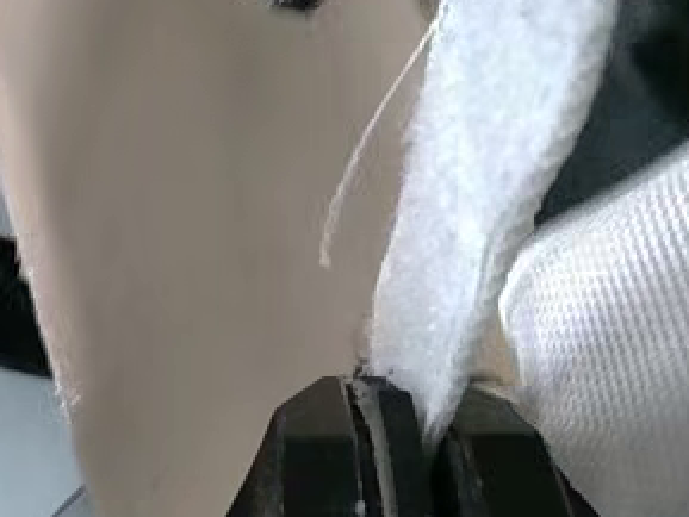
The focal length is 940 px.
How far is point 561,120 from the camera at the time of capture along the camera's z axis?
2.80 inches

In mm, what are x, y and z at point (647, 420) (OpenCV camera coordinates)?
(30, 16, 93)

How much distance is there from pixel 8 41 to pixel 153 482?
12.8 centimetres

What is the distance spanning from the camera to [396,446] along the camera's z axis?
2.76 inches

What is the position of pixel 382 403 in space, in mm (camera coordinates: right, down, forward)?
(3, 12, 75)

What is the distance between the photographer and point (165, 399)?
0.665 ft

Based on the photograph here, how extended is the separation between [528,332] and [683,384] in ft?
0.065

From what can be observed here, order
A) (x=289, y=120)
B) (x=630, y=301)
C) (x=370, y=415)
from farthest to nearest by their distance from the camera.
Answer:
(x=289, y=120) > (x=630, y=301) > (x=370, y=415)

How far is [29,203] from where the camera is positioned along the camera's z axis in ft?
0.792

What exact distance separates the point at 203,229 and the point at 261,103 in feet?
0.099

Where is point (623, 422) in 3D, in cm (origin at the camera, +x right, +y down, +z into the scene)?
(2.8, 1.7, 9.4)

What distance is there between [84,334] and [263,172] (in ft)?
0.234

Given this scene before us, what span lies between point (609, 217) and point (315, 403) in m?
0.045

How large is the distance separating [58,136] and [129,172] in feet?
0.107

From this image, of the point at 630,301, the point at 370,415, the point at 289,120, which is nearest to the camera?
the point at 370,415

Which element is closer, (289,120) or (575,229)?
(575,229)

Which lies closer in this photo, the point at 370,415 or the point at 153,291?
the point at 370,415

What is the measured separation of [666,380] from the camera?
0.094 m

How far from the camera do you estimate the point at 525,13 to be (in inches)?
3.02

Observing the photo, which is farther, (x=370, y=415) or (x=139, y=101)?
(x=139, y=101)

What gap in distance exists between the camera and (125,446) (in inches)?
8.36

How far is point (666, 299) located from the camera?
9.7 centimetres

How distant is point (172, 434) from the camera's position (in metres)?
0.201
